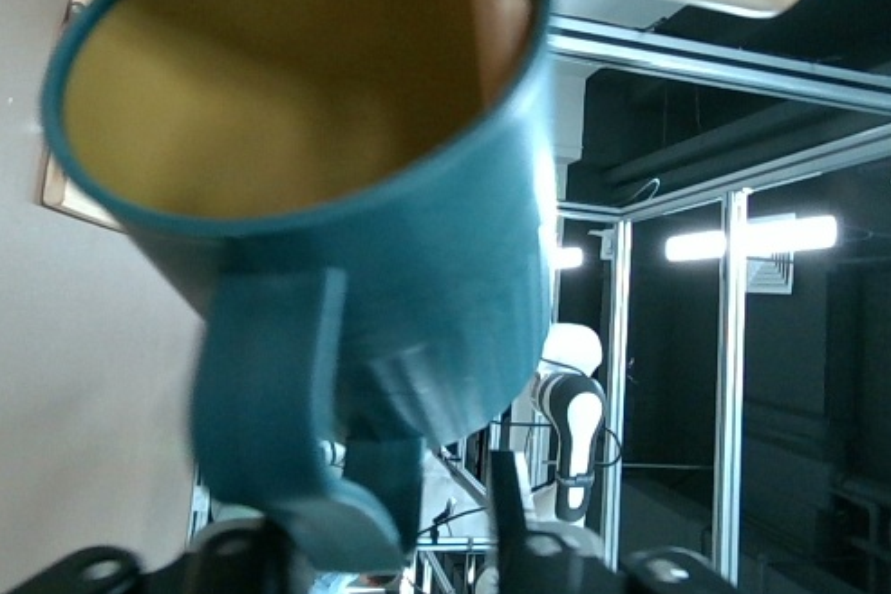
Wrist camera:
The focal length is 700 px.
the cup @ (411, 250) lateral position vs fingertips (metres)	0.006 right
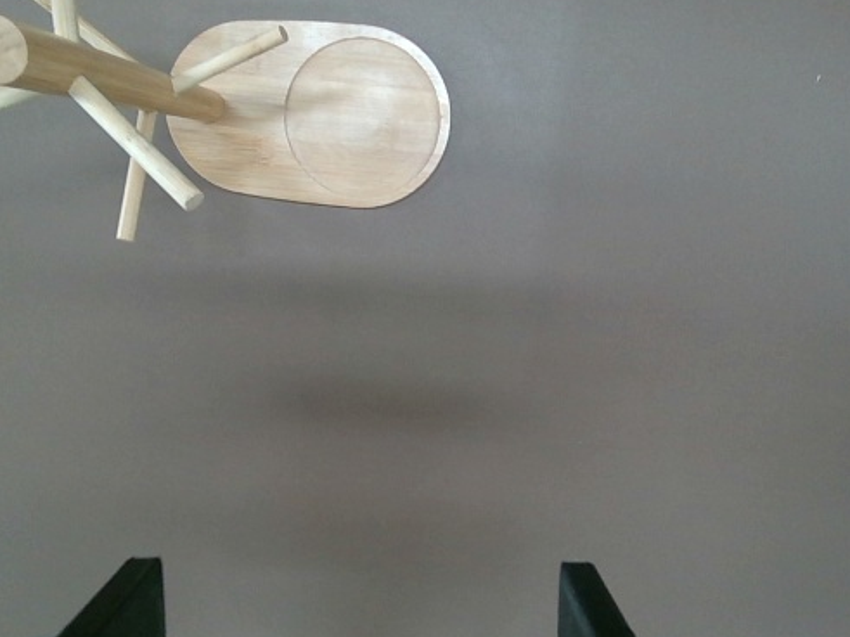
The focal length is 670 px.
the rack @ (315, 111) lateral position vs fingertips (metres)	0.060 left
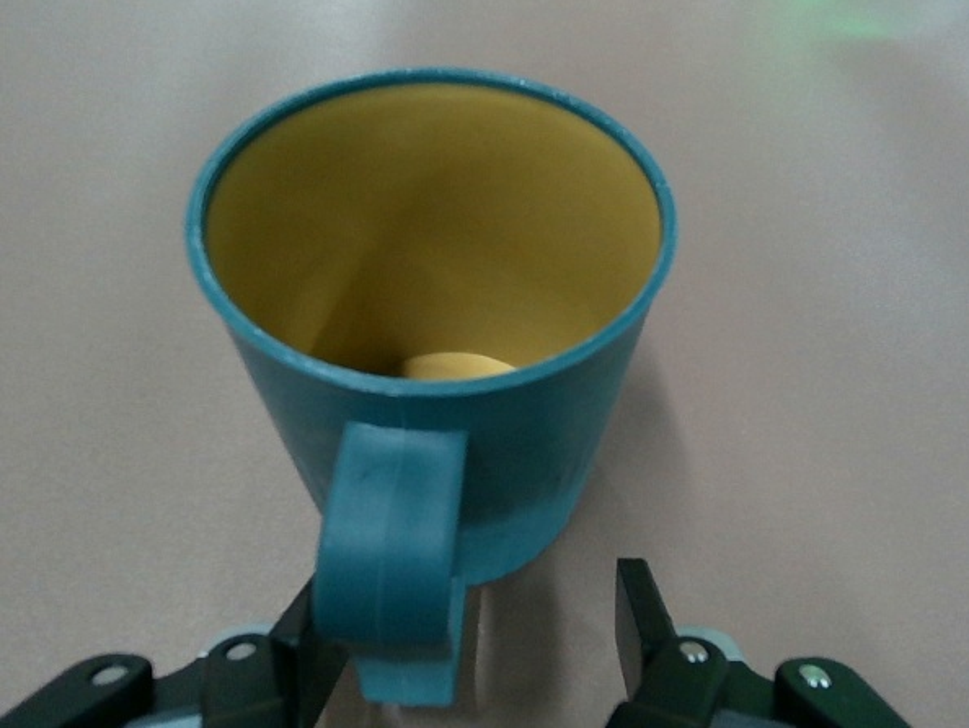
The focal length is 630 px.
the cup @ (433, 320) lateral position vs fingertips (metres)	0.017 left
